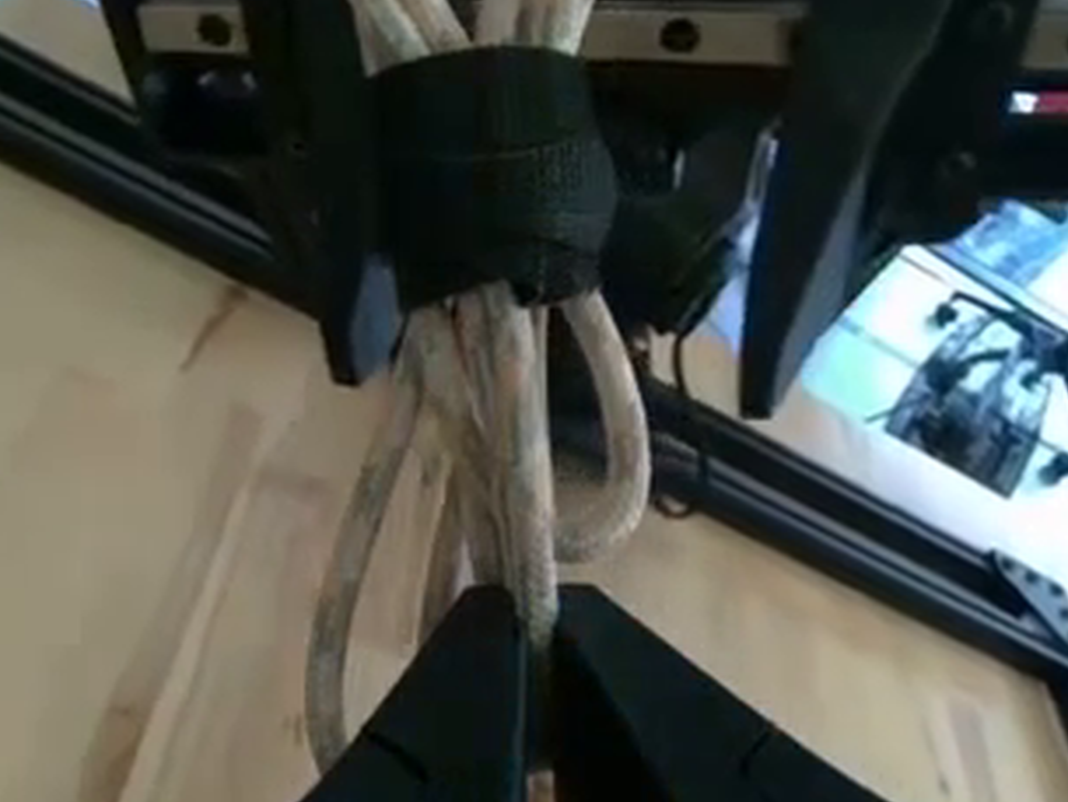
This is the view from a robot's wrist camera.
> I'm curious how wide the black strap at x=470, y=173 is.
2.2 centimeters.
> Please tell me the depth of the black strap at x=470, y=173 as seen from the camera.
9.9 centimeters.
